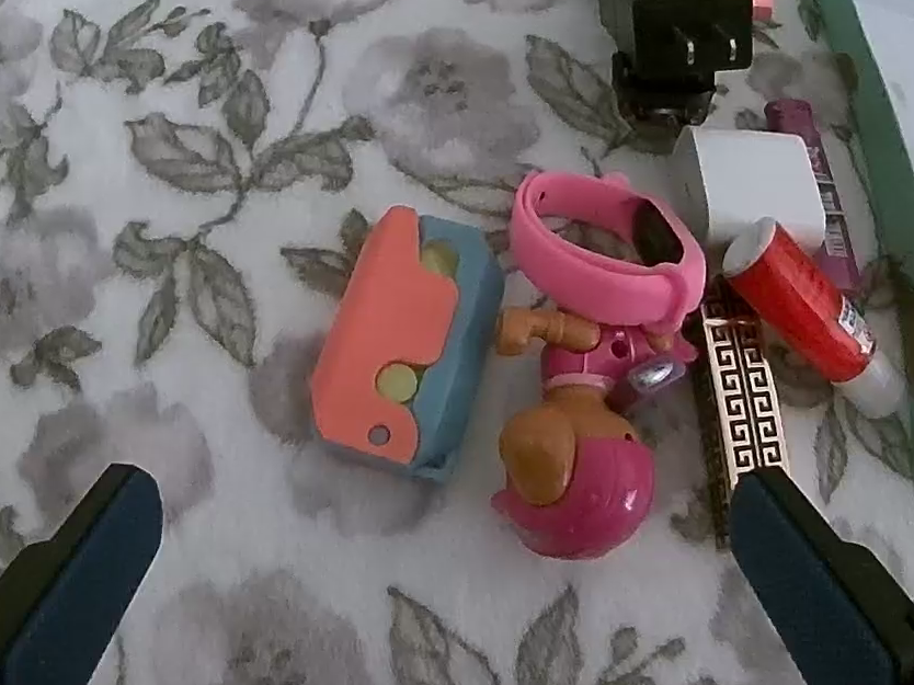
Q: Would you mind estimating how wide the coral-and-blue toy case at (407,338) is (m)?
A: It's about 0.042 m across.
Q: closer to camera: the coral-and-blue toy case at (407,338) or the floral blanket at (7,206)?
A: Closer: the coral-and-blue toy case
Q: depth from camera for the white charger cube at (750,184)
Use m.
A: About 0.190 m from the camera.
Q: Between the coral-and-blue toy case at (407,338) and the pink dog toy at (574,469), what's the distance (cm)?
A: That's roughly 5.6 cm.
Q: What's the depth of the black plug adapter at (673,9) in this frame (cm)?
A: About 17.7 cm.
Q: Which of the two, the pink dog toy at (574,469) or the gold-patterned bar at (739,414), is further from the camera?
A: The more distant is the gold-patterned bar.
